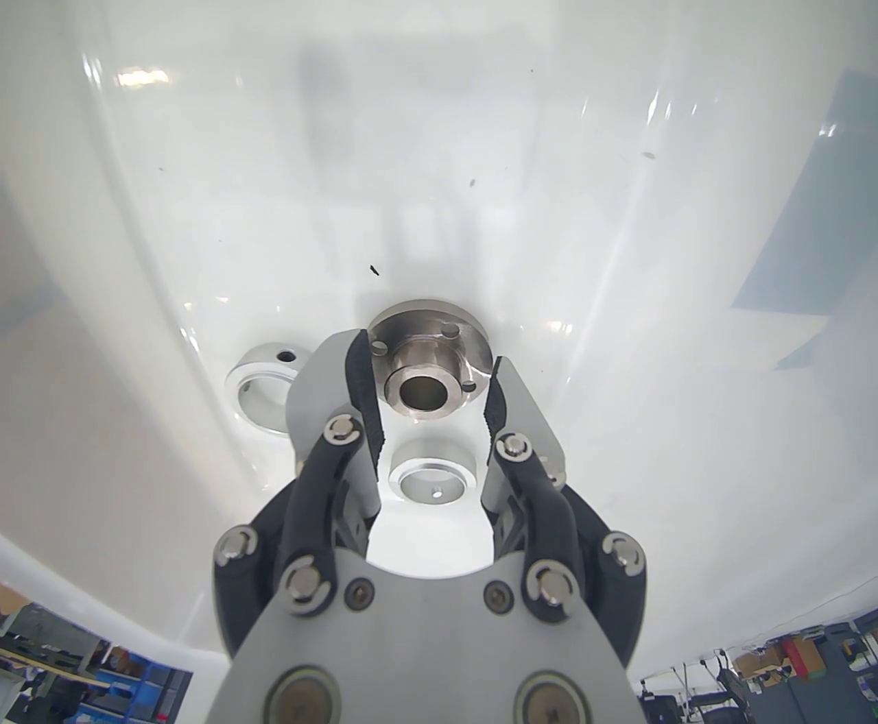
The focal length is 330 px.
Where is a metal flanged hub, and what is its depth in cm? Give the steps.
Location: (431, 353)
Edges: (424, 300), (440, 417)
Size in pixels = √((440 − 424)² + (417 − 300)²) = 118 px
Real size ≈ 4.6 cm
Distance = focal length × real size ÷ size in pixels = 330 × 4.6 ÷ 118 = 12.9 cm
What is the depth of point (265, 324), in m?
0.138
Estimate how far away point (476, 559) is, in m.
0.272
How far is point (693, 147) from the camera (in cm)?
9.2
